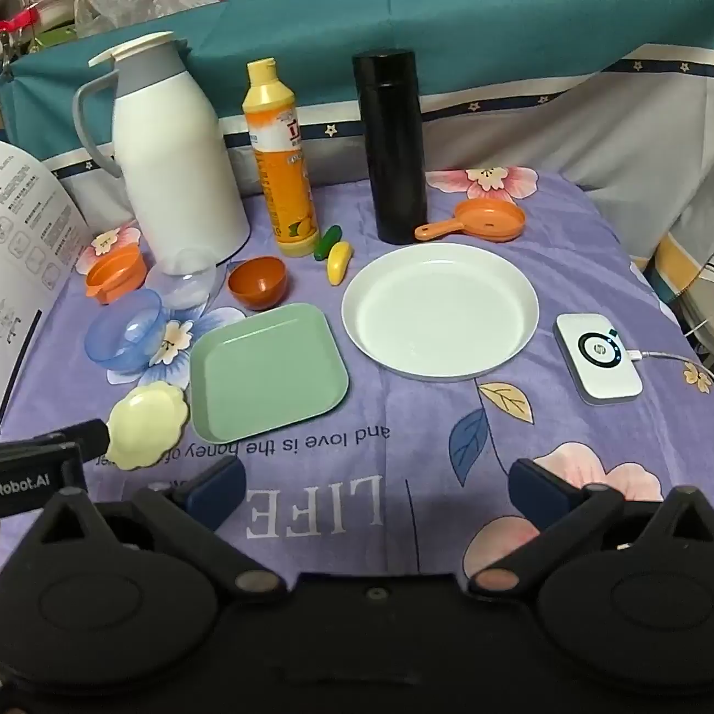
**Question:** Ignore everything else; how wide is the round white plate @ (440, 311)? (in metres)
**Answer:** approximately 0.19 metres

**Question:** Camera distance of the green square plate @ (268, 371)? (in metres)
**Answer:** approximately 0.37 metres

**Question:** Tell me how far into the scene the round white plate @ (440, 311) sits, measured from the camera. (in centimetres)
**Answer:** approximately 40 centimetres

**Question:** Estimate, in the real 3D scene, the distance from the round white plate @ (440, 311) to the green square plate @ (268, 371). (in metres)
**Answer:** approximately 0.17 metres

